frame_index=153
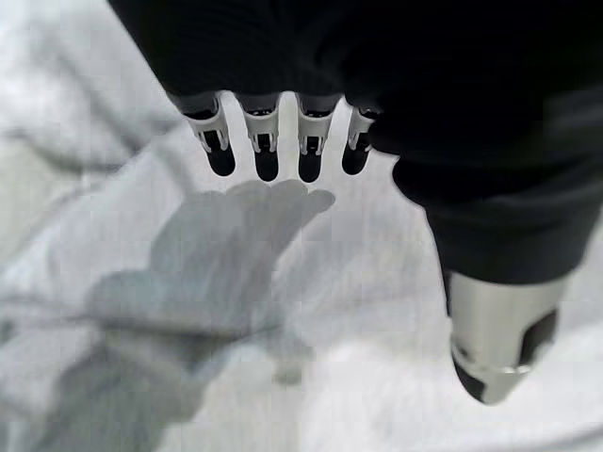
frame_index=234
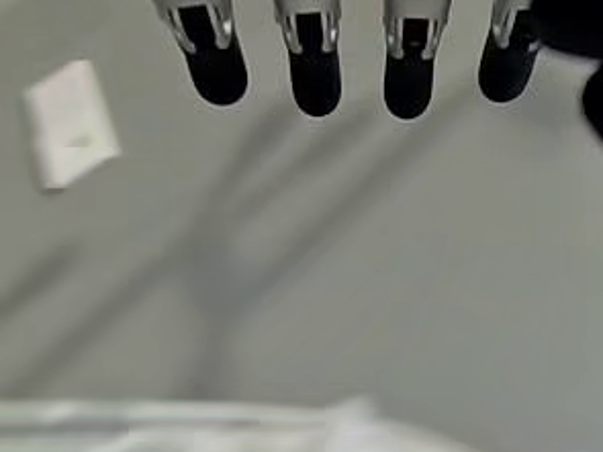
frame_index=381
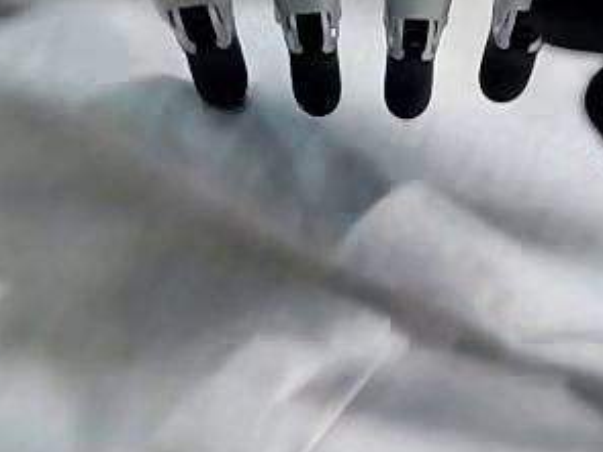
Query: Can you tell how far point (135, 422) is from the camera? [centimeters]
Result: Approximately 19.1 centimetres
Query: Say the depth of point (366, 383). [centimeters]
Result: Approximately 21.1 centimetres
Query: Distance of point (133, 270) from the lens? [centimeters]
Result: Approximately 20.1 centimetres
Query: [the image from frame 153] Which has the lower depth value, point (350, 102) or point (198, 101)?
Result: Point (350, 102)
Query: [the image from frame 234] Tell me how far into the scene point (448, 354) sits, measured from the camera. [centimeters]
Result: Approximately 53.5 centimetres
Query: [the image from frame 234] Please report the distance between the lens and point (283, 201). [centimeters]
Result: Approximately 65.6 centimetres
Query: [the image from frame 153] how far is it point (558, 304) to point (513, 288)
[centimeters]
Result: Approximately 1.4 centimetres
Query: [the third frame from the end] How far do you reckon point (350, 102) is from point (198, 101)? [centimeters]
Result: Approximately 5.1 centimetres
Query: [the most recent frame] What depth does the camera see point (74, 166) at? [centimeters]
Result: Approximately 20.3 centimetres
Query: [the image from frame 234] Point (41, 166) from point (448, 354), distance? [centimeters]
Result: Approximately 54.9 centimetres
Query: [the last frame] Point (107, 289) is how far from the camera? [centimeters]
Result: Approximately 19.7 centimetres
